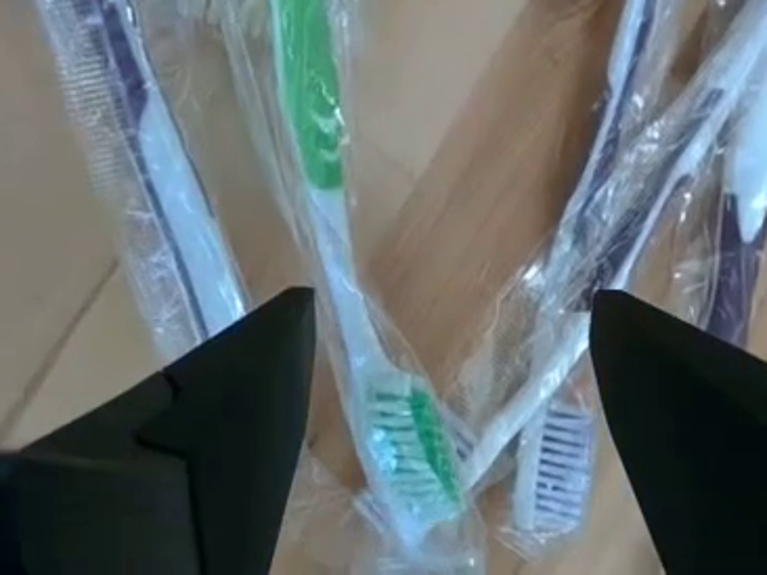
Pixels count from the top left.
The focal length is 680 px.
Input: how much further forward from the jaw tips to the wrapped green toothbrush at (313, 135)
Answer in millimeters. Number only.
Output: 32
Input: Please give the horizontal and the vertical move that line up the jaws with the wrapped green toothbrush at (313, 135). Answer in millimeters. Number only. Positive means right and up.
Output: [-25, +21]
